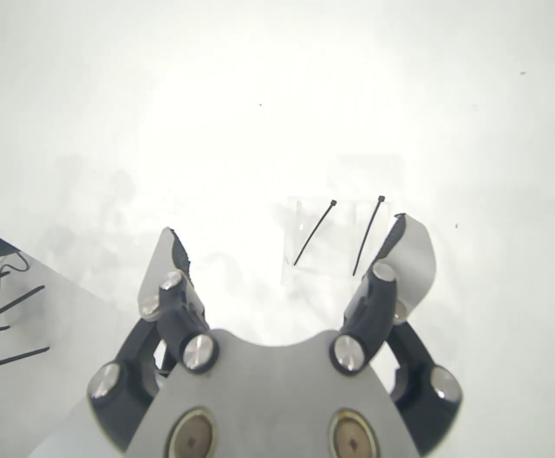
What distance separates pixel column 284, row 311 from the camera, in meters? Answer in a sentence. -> The estimated depth of pixel column 284, row 311 from the camera is 0.25 m.
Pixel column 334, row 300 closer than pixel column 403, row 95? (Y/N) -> N
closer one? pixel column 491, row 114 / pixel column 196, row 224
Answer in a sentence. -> Between pixel column 491, row 114 and pixel column 196, row 224, the one closer to the camera is pixel column 491, row 114.
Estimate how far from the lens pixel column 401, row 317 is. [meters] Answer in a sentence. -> The distance from the camera to pixel column 401, row 317 is 0.08 m.
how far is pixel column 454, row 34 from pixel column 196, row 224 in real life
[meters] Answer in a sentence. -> Pixel column 196, row 224 and pixel column 454, row 34 are 0.35 m apart.
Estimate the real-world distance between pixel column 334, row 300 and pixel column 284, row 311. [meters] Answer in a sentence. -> A straight line from pixel column 334, row 300 to pixel column 284, row 311 would be 0.07 m long.
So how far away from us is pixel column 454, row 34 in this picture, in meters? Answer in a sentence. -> Pixel column 454, row 34 lies at roughly 0.18 m from the camera.
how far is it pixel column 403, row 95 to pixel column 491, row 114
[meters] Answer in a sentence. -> Between pixel column 403, row 95 and pixel column 491, row 114, the distance is 0.08 m.
